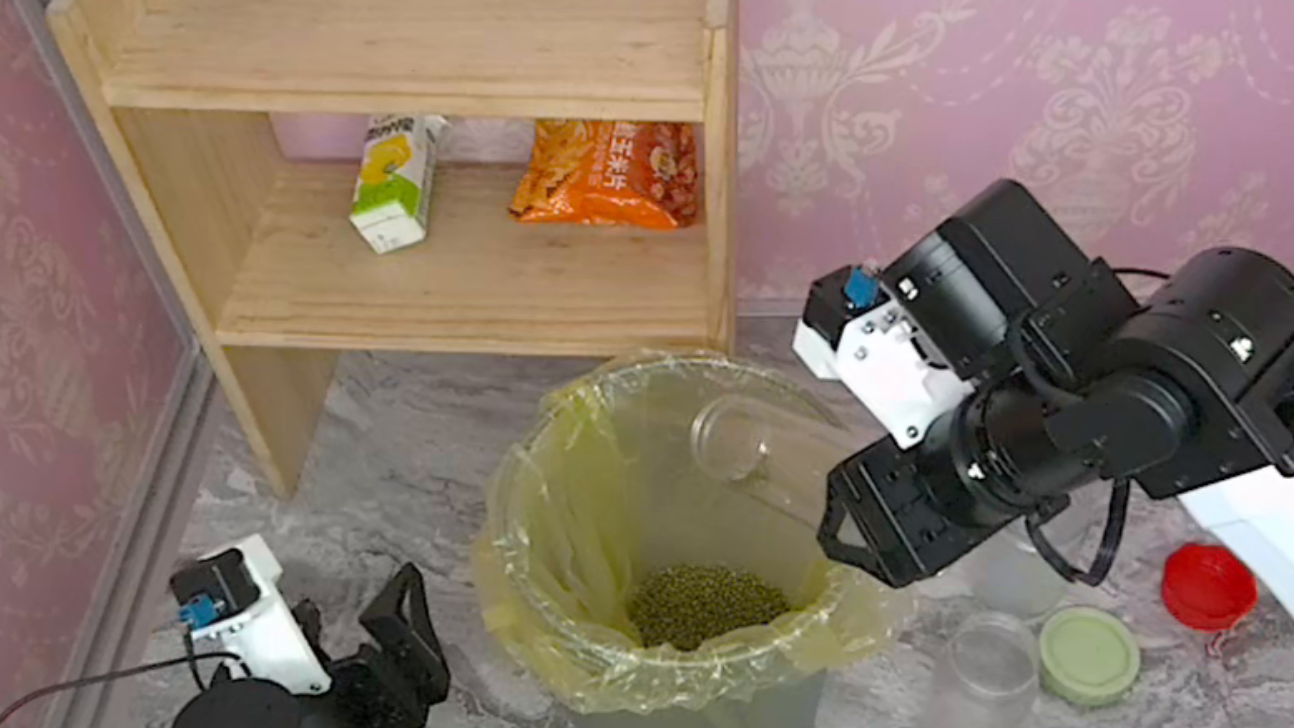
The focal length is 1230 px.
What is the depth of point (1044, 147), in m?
1.11
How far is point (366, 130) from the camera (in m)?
1.00
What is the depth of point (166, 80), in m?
0.76
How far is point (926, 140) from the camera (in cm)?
110.4
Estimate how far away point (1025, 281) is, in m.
0.48
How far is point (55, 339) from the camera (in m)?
1.03
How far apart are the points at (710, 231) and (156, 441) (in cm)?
66.7
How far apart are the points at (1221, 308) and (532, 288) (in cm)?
61.5
